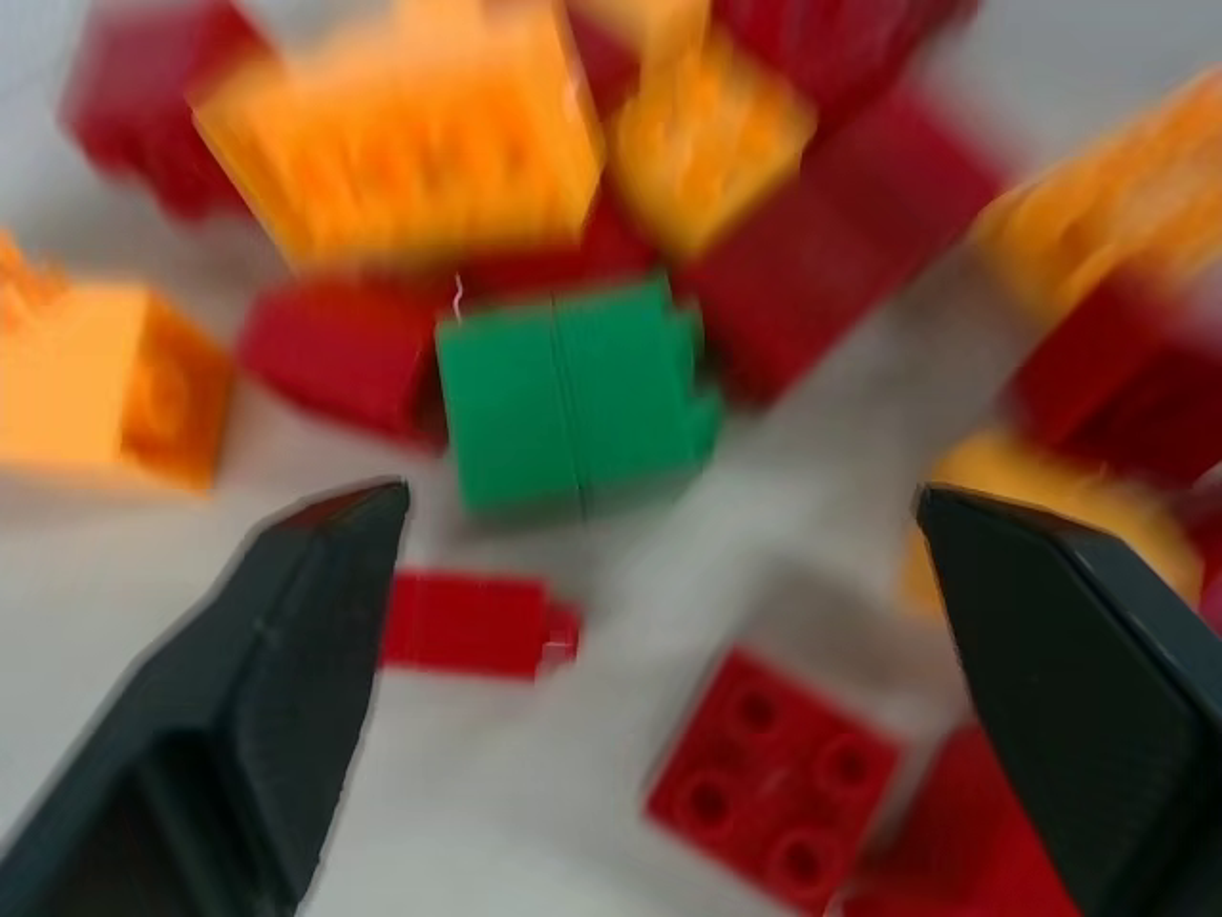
Side to side, the width of the green block @ 510,434 is about 0.019 m.
The physical length of the green block @ 510,434 comes to roughly 0.031 m.
In this image, the depth of the green block @ 510,434 is roughly 0.120 m.
